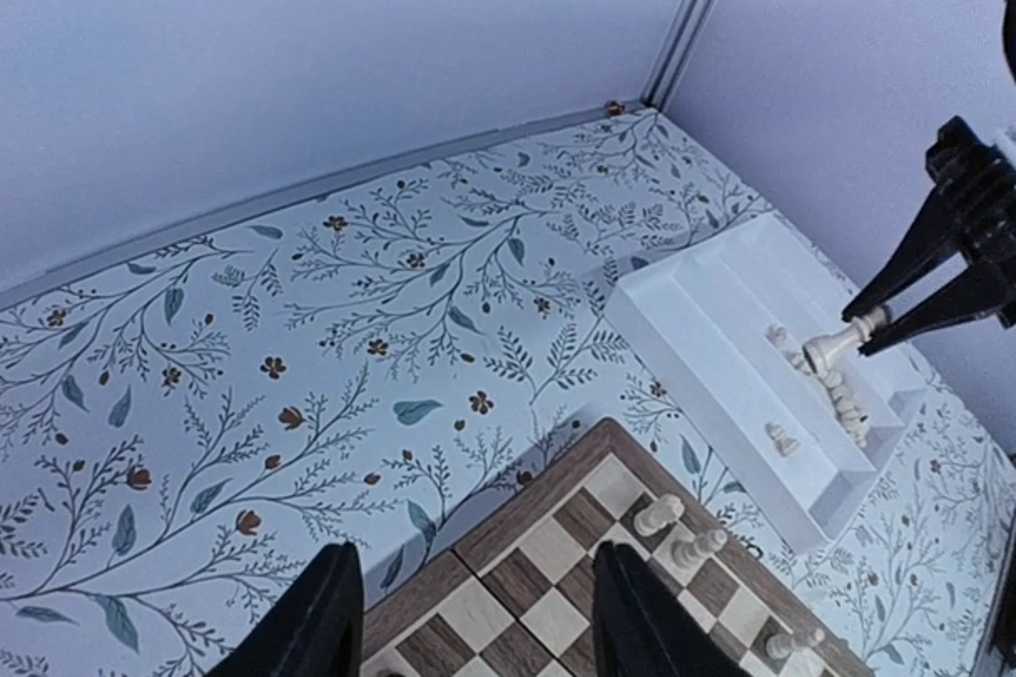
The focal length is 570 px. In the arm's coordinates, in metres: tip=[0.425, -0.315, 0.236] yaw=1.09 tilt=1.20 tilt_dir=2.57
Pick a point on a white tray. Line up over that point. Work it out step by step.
White tray: at (694, 313)
Going straight down, the gripper lands at: (384, 656)
Gap right in the picture ≈ 0.251 m
Gap up in the picture ≈ 0.282 m
Picture right, in the arm's axes = (cos(yaw), sin(yaw)) = (cos(1.09), sin(1.09)) = (0.462, 0.887)
Picture up, in the arm's axes = (-sin(yaw), cos(yaw)) = (-0.887, 0.462)
Move = gap right * picture right + gap up * picture up = 0.251 * (0.462, 0.887) + 0.282 * (-0.887, 0.462) = (-0.134, 0.353) m
Target = tip + move = (0.425, -0.315) + (-0.134, 0.353) = (0.291, 0.038) m
Distance to move = sqrt((-0.134)^2 + 0.353^2) = 0.378 m
Lined up already (within 0.02 m)? 0.378 >= 0.02, so no
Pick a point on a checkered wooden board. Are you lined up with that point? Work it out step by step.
Checkered wooden board: at (502, 610)
Going straight down, the gripper lands at: (384, 656)
Gap right in the picture ≈ 0.061 m
Gap up in the picture ≈ 0.028 m
Picture right, in the arm's axes = (cos(yaw), sin(yaw)) = (cos(1.09), sin(1.09)) = (0.462, 0.887)
Picture up, in the arm's axes = (-sin(yaw), cos(yaw)) = (-0.887, 0.462)
Move = gap right * picture right + gap up * picture up = 0.061 * (0.462, 0.887) + 0.028 * (-0.887, 0.462) = (0.003, 0.067) m
Target = tip + move = (0.425, -0.315) + (0.003, 0.067) = (0.428, -0.248) m
Distance to move = sqrt(0.003^2 + 0.067^2) = 0.067 m
Lined up (within 0.02 m)? 0.067 >= 0.02, so no
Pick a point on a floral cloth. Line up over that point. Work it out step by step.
Floral cloth: at (368, 360)
Going straight down, the gripper lands at: (384, 656)
Gap right in the picture ≈ -0.023 m
Gap up in the picture ≈ 0.196 m
Picture right, in the arm's axes = (cos(yaw), sin(yaw)) = (cos(1.09), sin(1.09)) = (0.462, 0.887)
Picture up, in the arm's axes = (-sin(yaw), cos(yaw)) = (-0.887, 0.462)
Move = gap right * picture right + gap up * picture up = -0.023 * (0.462, 0.887) + 0.196 * (-0.887, 0.462) = (-0.184, 0.070) m
Target = tip + move = (0.425, -0.315) + (-0.184, 0.070) = (0.241, -0.245) m
Distance to move = sqrt((-0.184)^2 + 0.070^2) = 0.197 m
Lined up already (within 0.02 m)? 0.197 >= 0.02, so no
